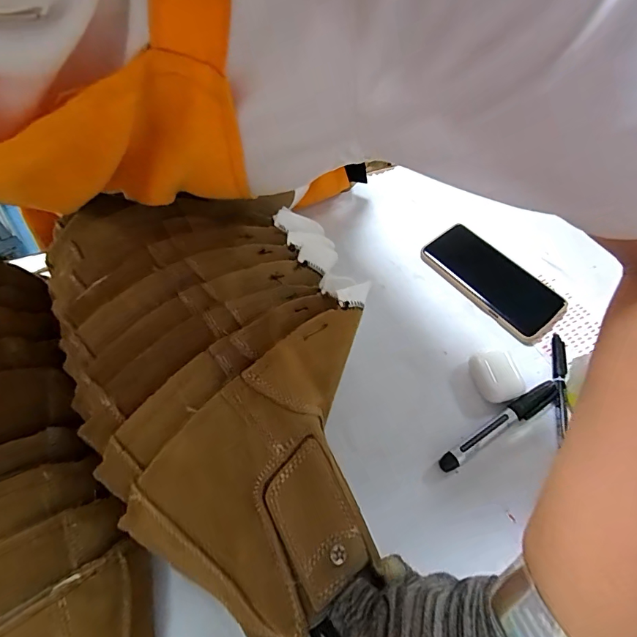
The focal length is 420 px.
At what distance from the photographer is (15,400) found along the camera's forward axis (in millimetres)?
304

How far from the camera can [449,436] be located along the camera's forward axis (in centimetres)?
39.3

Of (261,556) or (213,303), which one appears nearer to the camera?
(261,556)

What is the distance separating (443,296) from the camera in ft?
1.539

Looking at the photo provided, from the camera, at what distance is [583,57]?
0.389 ft

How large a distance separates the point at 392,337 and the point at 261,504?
9.65 inches

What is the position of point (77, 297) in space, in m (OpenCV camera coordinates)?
(-0.168, -0.017, 0.306)

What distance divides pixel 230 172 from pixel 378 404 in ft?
0.874

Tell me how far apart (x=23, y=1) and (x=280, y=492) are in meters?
0.243

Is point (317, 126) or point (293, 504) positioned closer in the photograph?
point (317, 126)

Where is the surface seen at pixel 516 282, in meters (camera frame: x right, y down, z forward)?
(0.236, -0.043, 0.472)

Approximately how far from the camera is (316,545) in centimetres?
23.6

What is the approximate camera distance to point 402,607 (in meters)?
0.210

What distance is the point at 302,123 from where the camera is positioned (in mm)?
195

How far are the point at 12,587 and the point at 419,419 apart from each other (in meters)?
0.303

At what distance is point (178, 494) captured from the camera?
0.248m

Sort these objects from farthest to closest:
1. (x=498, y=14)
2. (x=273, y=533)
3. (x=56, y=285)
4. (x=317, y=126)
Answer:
(x=56, y=285) → (x=273, y=533) → (x=317, y=126) → (x=498, y=14)

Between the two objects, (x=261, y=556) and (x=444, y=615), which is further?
(x=261, y=556)

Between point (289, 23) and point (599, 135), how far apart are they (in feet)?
0.390

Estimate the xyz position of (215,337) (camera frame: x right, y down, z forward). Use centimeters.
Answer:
(-6.3, 1.0, 27.1)

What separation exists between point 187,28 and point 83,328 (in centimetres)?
20.9

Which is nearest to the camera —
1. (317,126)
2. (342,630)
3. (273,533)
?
(317,126)

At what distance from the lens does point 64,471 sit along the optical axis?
0.298 metres
